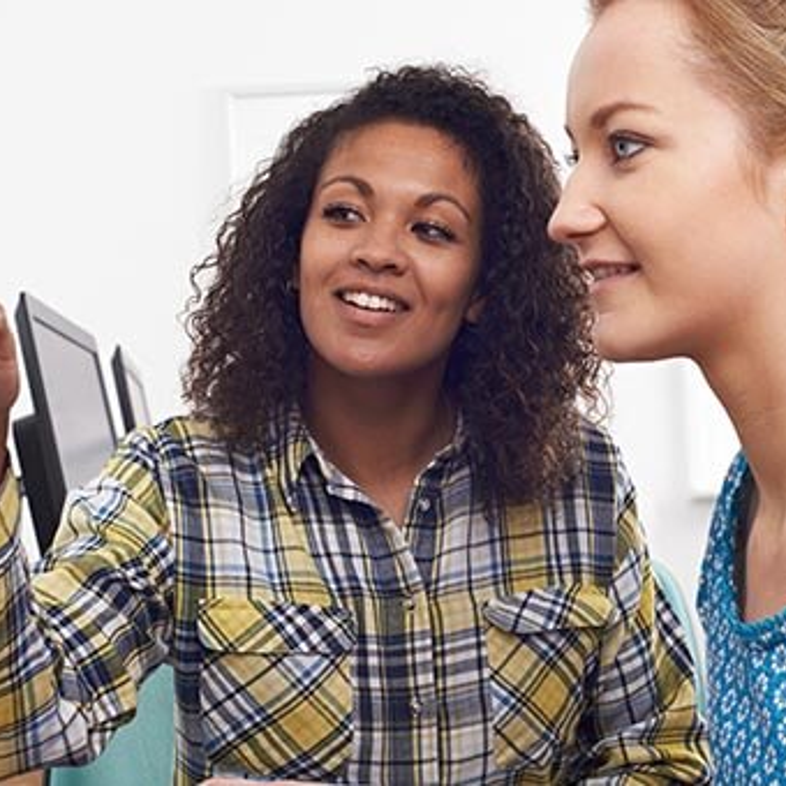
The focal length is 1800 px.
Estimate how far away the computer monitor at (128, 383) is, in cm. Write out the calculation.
Edge pixels: (119, 345), (136, 429)
Actual span ≈ 12.2 cm
Span in pixels = √((136 - 119)² + (429 - 345)²) = 86 px
Distance = focal length × actual span / span in pixels = 1800 × 12.2 / 86 = 255.3 cm
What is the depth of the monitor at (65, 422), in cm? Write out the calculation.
Edge pixels: (21, 293), (44, 551)
Actual span ≈ 24.6 cm
Span in pixels = √((44 - 21)² + (551 - 293)²) = 259 px
Distance = focal length × actual span / span in pixels = 1800 × 24.6 / 259 = 171.0 cm
